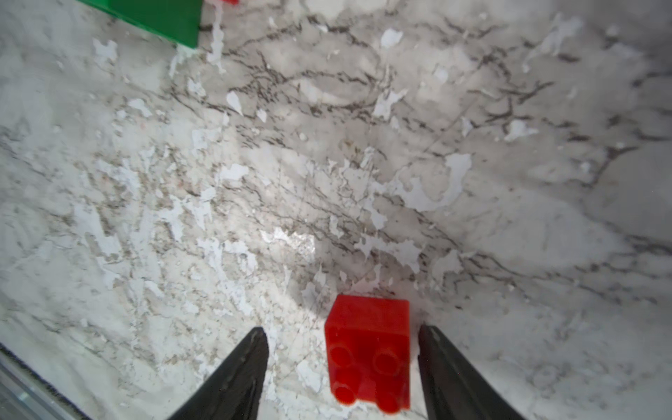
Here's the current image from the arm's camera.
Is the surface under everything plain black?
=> No, it's pale with grey marbling.
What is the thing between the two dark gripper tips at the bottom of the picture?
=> It is a small red toy building brick with round studs.
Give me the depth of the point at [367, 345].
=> 8.4 centimetres
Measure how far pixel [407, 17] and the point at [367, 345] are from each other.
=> 10.5 centimetres
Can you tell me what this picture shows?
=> A gripper's two dark fingertips sit on either side of a small red toy brick on a marbled surface, with part of a green object at the top left.
